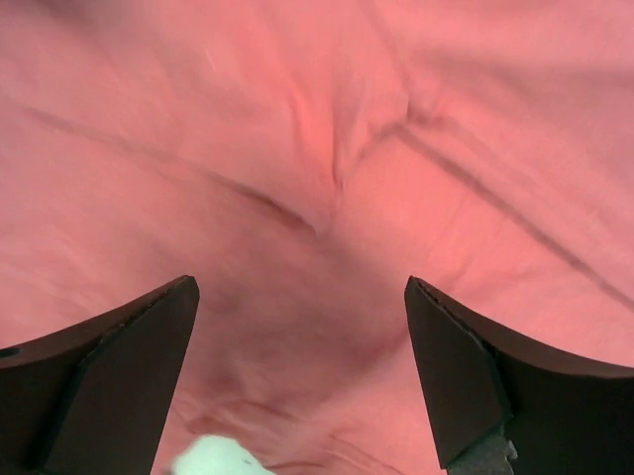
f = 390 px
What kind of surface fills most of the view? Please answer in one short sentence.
Most of the view is filled by creased pinkish-red fabric.

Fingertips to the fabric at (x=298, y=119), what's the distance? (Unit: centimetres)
Roughly 10.1 centimetres.

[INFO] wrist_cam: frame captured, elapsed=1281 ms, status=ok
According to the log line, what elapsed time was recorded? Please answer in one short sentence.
The recorded elapsed time was 1281 ms.

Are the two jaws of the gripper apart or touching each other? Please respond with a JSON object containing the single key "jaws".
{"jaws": "apart"}

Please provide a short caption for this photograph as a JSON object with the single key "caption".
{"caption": "Two dark gripper fingers above creased pinkish-red fabric, with a pale object at the bottom edge"}

